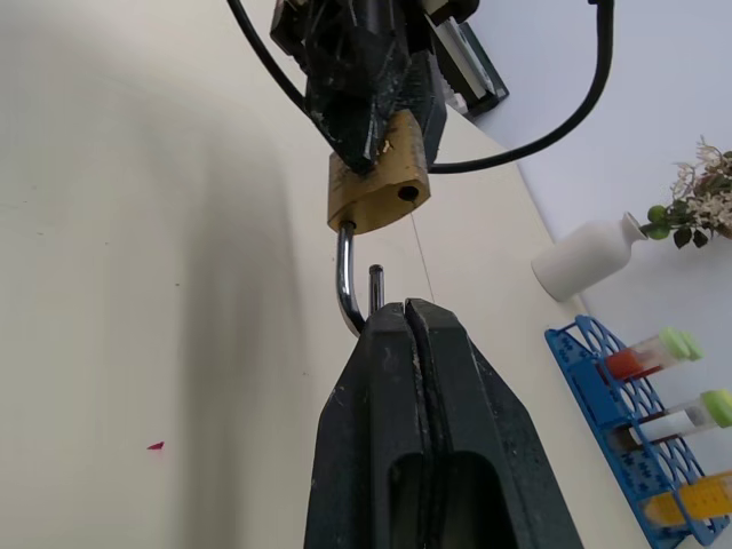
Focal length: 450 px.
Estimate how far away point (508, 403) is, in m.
0.067
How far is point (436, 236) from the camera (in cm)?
48.0
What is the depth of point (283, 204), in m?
0.337
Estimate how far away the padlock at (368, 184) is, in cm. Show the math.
True span: about 3.0 cm
Edges: (327, 213), (422, 149)
Span in pixels = sqrt((422 - 327)^2 + (213 - 149)^2) = 115 px
Distance from the camera = focal length * true span / span in pixels = 450 * 3.0 / 115 = 11.7 cm
